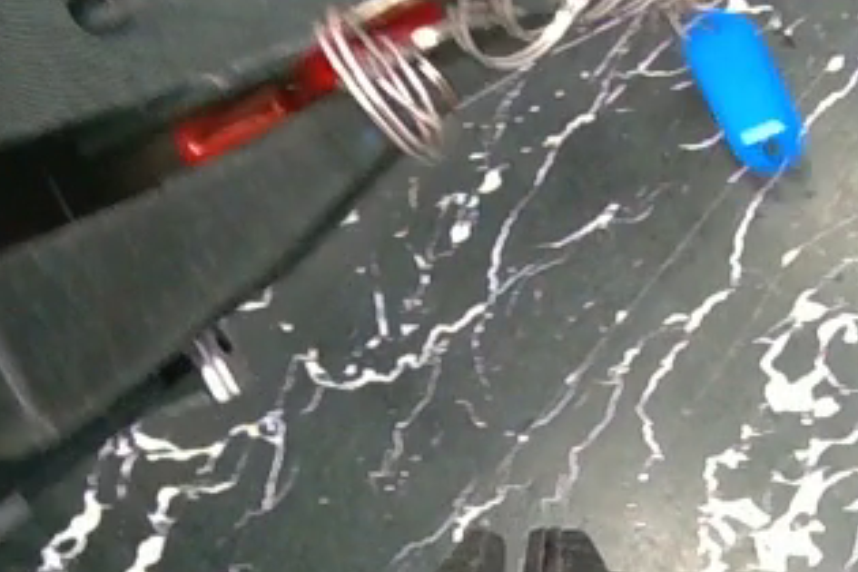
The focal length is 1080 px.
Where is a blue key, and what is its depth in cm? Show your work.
Position in the image: (725, 50)
Edge pixels: (707, 12), (781, 170)
Span in pixels = √((781 − 707)² + (170 − 12)²) = 174 px
Physical span ≈ 5.7 cm
Depth = focal length × physical span ÷ span in pixels = 1080 × 5.7 ÷ 174 = 35.4 cm
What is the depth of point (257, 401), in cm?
43.4
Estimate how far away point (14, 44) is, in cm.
13.3
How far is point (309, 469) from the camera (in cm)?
43.1
